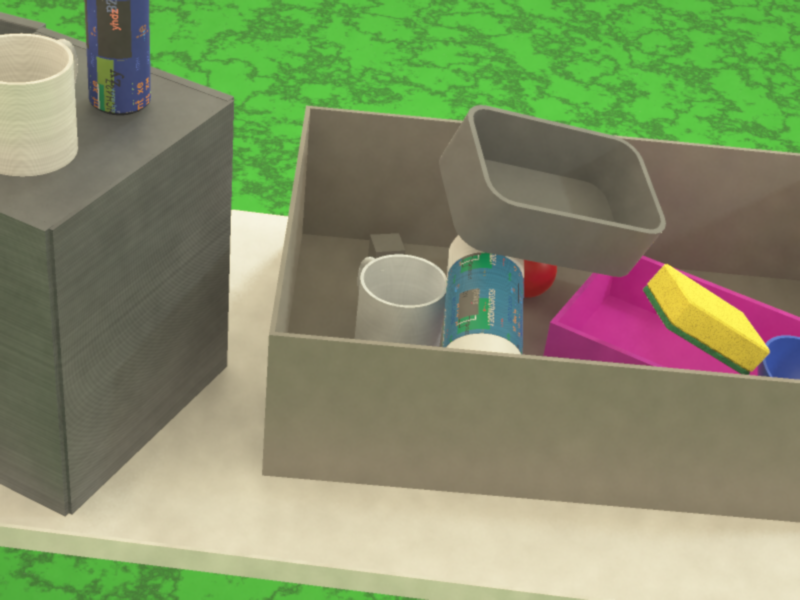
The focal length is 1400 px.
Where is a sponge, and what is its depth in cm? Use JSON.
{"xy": [705, 320], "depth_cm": 128.8}
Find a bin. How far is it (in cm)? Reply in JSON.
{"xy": [553, 182], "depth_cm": 147.9}
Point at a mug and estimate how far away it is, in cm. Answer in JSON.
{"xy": [400, 289], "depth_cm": 146.2}
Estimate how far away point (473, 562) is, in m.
1.252
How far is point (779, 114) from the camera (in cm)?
334.2
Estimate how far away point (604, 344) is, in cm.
140.8
